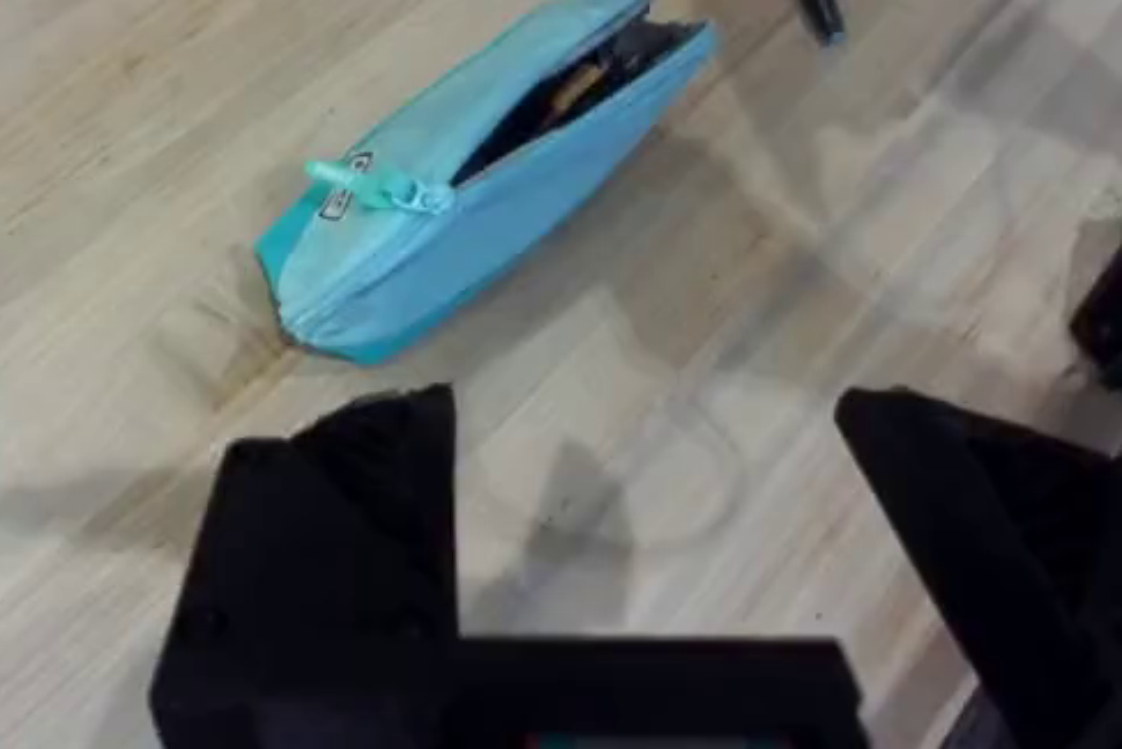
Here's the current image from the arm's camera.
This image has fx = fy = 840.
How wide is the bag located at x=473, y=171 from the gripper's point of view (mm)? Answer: 78 mm
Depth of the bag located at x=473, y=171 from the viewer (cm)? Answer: 32.3 cm
